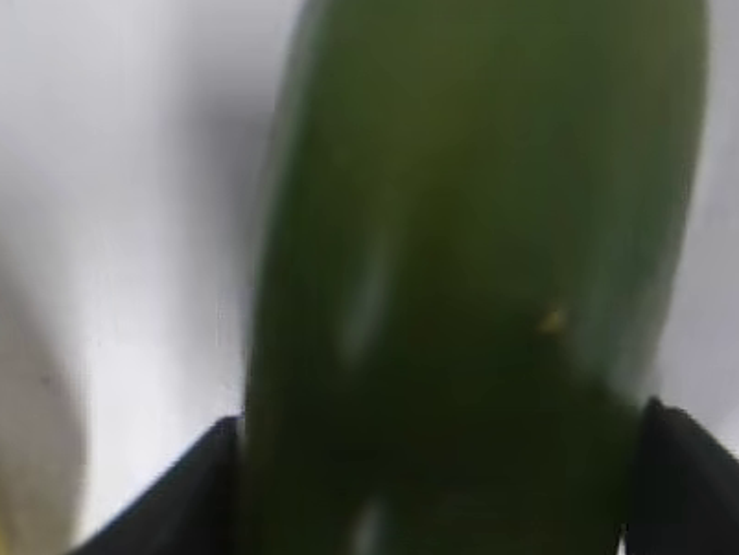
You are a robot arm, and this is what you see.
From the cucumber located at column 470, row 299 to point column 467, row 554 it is 2.8 cm.
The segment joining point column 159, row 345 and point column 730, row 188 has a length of 8.2 cm.
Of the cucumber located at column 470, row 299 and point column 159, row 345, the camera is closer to the cucumber located at column 470, row 299.
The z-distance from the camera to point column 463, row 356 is 9.0 cm.
